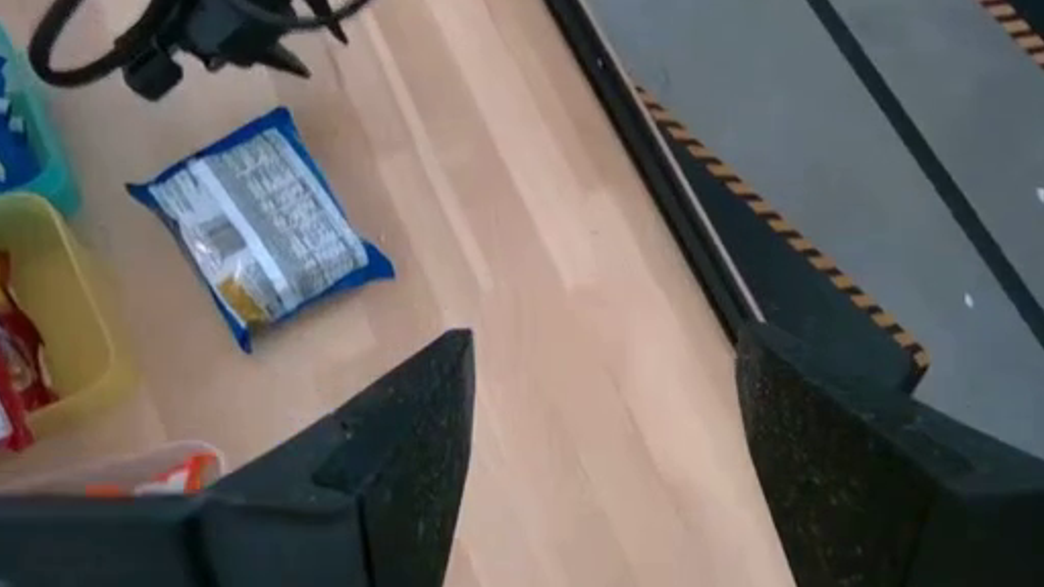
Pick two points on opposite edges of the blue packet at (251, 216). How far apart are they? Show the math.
Physical size ≈ 12.6 cm
Endpoints: (206, 149), (311, 303)
Apparent size = √((311 − 206)² + (303 − 149)²) = 186 px
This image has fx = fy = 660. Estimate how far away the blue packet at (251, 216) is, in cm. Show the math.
Distance = focal length × physical size / apparent size = 660 × 12.6 / 186 = 44.7 cm
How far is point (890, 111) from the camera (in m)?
1.805
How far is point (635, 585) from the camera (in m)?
0.438
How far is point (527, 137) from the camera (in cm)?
53.6
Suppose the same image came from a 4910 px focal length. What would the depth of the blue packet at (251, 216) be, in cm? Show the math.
Distance = focal length × physical size / apparent size = 4910 × 12.6 / 186 = 332.6 cm
